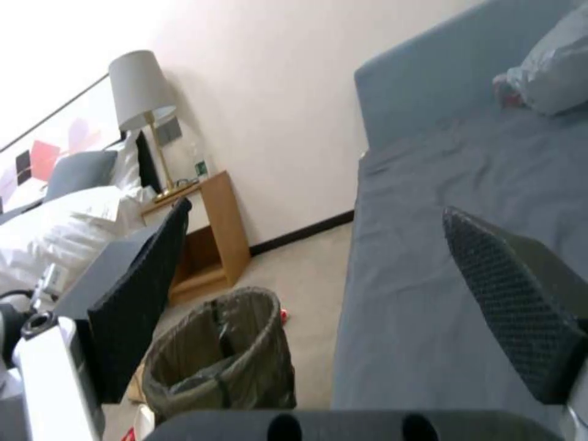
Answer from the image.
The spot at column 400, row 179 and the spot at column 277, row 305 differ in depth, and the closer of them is the spot at column 277, row 305.
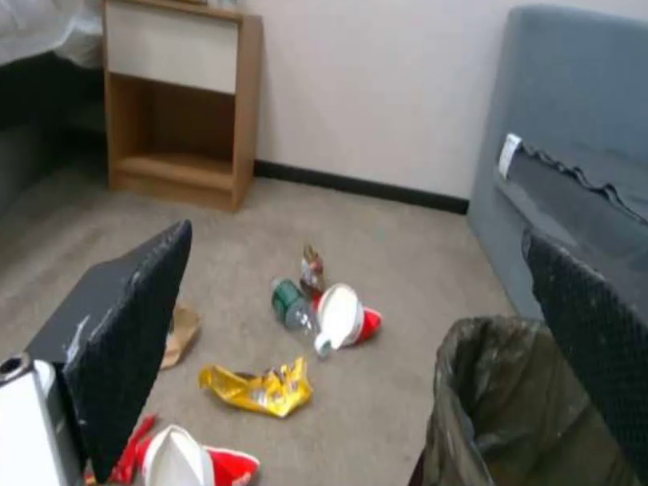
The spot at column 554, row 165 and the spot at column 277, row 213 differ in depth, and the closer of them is the spot at column 554, row 165.
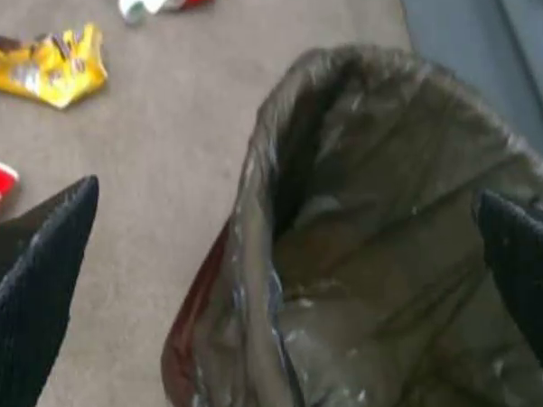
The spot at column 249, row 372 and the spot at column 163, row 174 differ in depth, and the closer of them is the spot at column 249, row 372.
